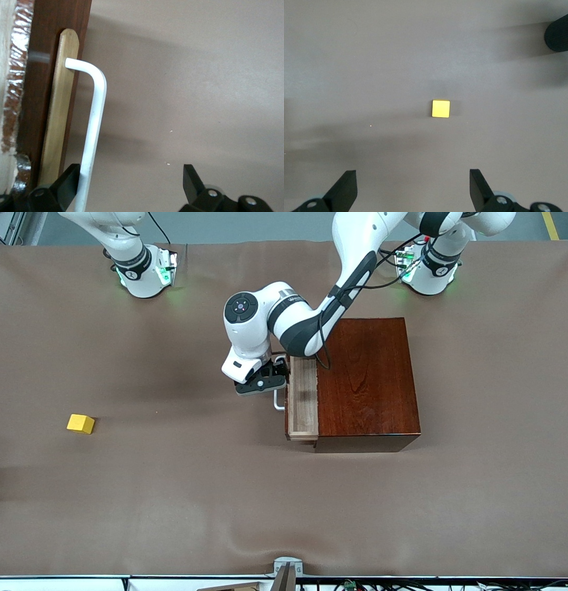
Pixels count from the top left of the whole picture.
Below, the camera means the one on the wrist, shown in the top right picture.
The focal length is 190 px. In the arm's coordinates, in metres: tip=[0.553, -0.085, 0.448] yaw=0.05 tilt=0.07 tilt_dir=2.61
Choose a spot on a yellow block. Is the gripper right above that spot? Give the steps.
Yellow block: pixel (441, 109)
Going straight down, the gripper lands at: (429, 111)
Error right in the picture ≈ 0.036 m
Error up in the picture ≈ 0.012 m
Picture right, in the arm's axes = (cos(yaw), sin(yaw)) = (cos(0.05), sin(0.05)) = (0.999, 0.050)
Picture up, in the arm's axes = (-sin(yaw), cos(yaw)) = (-0.050, 0.999)
Move = error right × picture right + error up × picture up = 0.036 × (0.999, 0.050) + 0.012 × (-0.050, 0.999) = (0.035, 0.014) m
New position = tip + move = (0.553, -0.085) + (0.035, 0.014) = (0.588, -0.071) m
Length of the move = √(0.035² + 0.014²) = 0.038 m
Lined up (within 0.02 m)? 0.038 ≥ 0.02, so no
